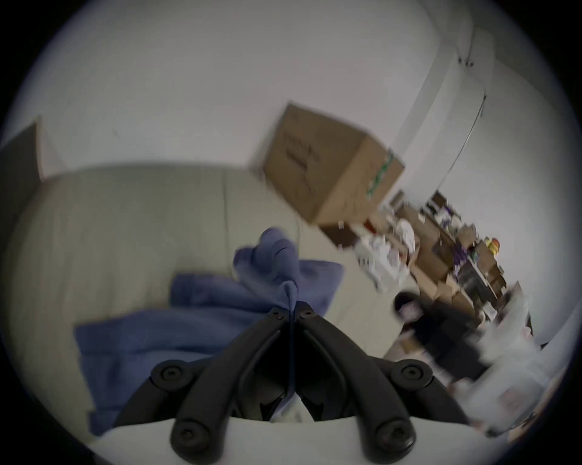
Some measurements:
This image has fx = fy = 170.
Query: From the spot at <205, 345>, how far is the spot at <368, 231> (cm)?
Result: Approx. 108.4 centimetres.
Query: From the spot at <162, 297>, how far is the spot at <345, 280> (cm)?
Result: Approx. 57.6 centimetres.
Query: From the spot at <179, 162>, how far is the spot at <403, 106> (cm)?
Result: Approx. 204.8 centimetres.
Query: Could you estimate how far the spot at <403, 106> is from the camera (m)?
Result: Approx. 1.210 metres.
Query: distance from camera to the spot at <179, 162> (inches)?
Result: Approx. 30.5 inches.
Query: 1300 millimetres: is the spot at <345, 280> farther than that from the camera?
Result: No.
